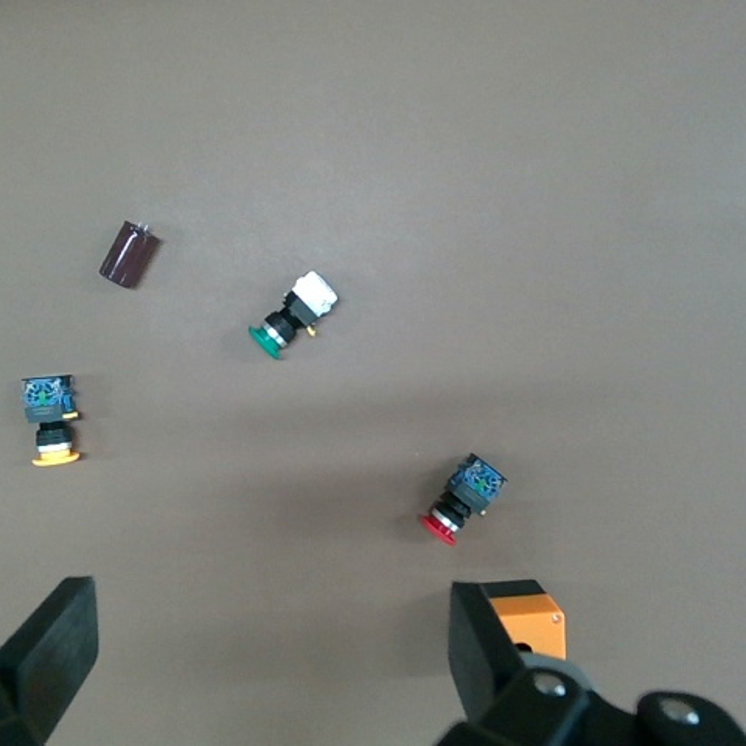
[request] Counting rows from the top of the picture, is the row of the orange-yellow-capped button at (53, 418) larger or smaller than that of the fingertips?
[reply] smaller
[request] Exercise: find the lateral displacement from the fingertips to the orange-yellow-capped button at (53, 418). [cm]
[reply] 21.6 cm to the left
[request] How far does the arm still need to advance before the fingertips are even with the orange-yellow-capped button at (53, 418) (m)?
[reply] approx. 0.360 m
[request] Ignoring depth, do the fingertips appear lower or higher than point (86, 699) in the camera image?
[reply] higher
